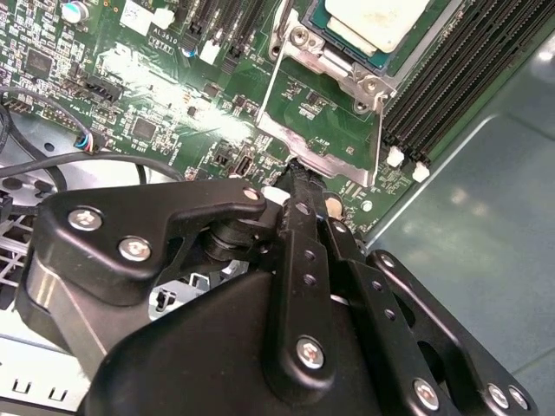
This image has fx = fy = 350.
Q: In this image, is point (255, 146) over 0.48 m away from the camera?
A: no
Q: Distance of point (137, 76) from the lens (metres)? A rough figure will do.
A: around 0.18 m
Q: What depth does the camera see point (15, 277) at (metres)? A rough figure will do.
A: around 0.18 m
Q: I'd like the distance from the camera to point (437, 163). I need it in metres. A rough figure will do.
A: around 0.21 m
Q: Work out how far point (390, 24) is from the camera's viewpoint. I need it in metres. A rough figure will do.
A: around 0.16 m
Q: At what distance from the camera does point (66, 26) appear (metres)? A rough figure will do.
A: around 0.16 m
